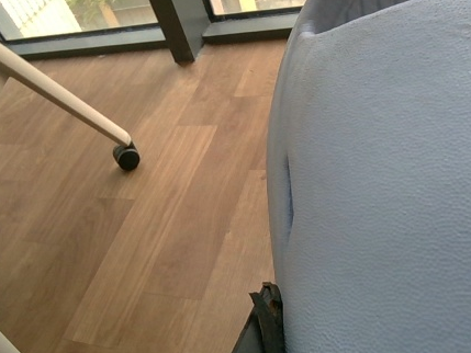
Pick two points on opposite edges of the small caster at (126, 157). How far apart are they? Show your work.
True size ≈ 5.6 cm
Opposite edges: (121, 146), (133, 169)
Size in the image = √((133 - 121)² + (169 - 146)²) = 26 px
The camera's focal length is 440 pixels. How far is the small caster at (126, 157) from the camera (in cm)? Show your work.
Distance from the camera = focal length · true size / size in the image = 440 · 5.6 / 26 = 94.8 cm
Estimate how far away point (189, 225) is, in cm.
80.2
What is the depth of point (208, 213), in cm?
81.1
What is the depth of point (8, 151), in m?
1.165
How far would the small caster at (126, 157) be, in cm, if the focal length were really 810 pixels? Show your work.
Distance from the camera = focal length · true size / size in the image = 810 · 5.6 / 26 = 174.5 cm
